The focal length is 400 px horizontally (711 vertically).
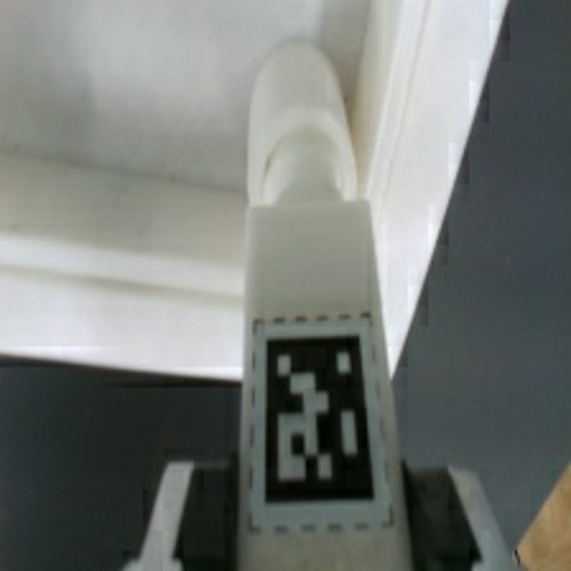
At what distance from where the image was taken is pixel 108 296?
13.2cm

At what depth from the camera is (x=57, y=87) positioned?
0.434ft

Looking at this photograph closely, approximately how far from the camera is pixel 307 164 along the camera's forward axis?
94 mm

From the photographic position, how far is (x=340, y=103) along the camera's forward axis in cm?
12.5

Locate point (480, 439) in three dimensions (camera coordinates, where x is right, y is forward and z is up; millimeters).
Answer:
(106, 225, -50)

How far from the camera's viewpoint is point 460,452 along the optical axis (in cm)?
22.8

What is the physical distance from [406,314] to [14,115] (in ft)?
0.46

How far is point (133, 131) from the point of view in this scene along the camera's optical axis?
5.51 inches

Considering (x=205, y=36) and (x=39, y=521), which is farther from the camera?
(x=39, y=521)

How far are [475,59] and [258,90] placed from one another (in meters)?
0.06

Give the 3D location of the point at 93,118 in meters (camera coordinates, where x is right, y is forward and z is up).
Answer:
(-0.067, 0.137, 0.031)

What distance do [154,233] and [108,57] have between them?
0.113ft

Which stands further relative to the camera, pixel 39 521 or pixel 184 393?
pixel 39 521

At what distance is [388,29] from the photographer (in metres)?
0.11

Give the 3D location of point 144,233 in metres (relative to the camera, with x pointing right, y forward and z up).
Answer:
(-0.048, 0.134, 0.009)

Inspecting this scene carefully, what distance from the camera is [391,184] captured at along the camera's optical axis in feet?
0.41

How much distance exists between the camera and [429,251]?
0.13 metres

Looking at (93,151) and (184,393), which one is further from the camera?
(184,393)

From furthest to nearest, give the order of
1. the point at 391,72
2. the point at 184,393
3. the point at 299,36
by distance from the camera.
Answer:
the point at 184,393, the point at 299,36, the point at 391,72

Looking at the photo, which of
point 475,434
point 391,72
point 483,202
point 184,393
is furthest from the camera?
point 475,434

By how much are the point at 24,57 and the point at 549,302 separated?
0.719 feet

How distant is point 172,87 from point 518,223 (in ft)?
0.47
